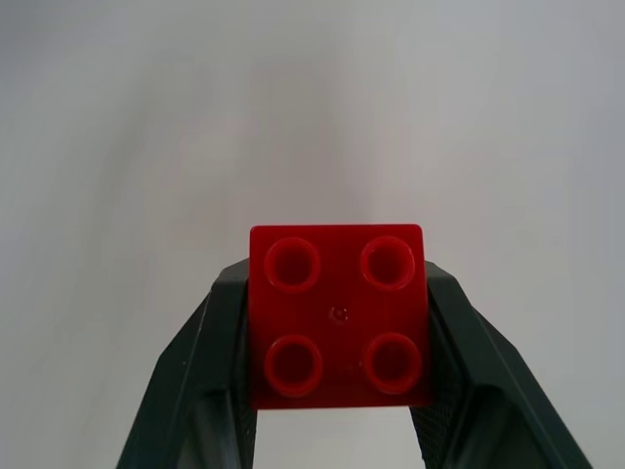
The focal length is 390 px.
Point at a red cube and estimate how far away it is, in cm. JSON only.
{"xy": [337, 302], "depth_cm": 6.9}
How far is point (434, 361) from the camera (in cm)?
6.6
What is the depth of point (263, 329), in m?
0.068
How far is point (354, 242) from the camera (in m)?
0.071
